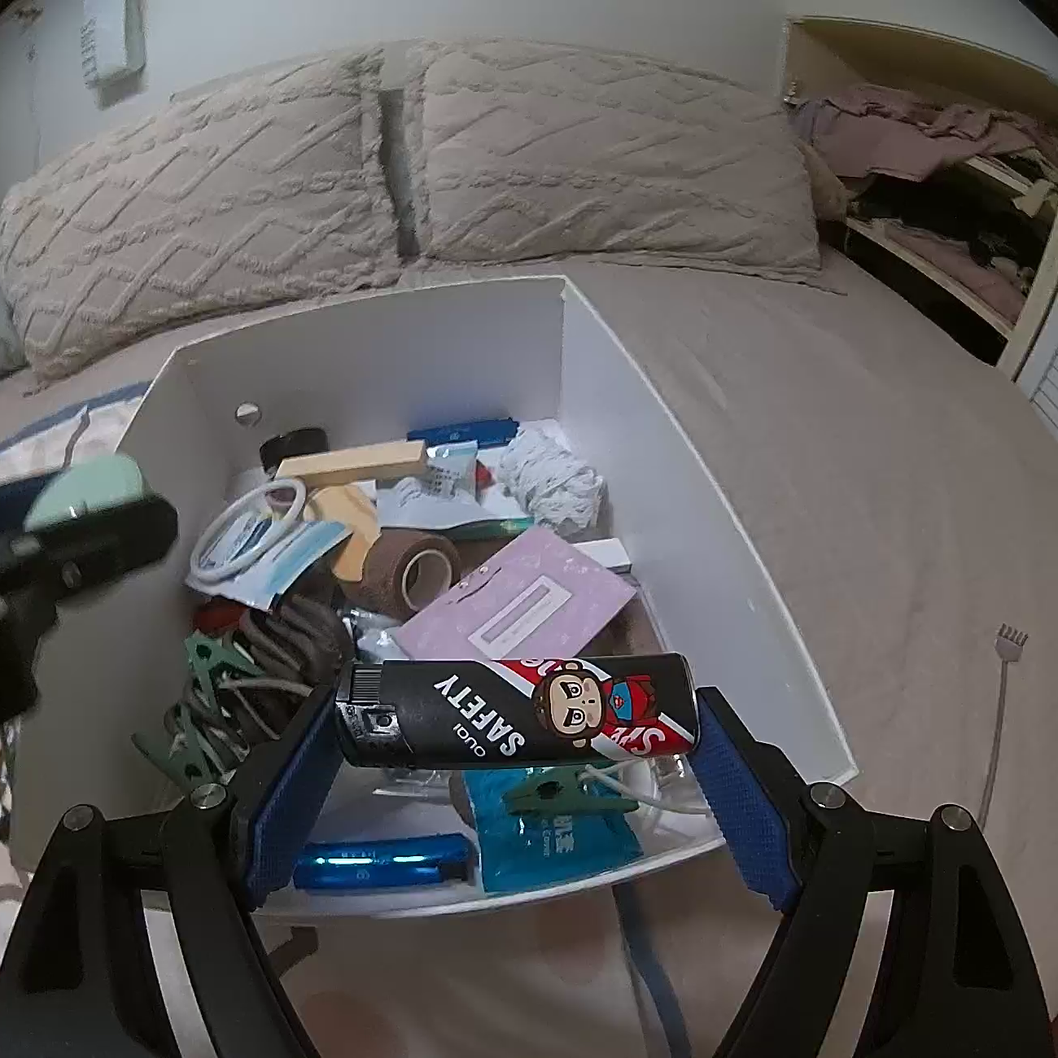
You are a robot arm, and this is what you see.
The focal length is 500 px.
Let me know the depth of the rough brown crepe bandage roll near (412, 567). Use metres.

approximately 0.220 m

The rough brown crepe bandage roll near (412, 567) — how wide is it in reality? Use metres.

approximately 0.038 m

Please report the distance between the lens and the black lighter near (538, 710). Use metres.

approximately 0.101 m

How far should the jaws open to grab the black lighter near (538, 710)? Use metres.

approximately 0.023 m

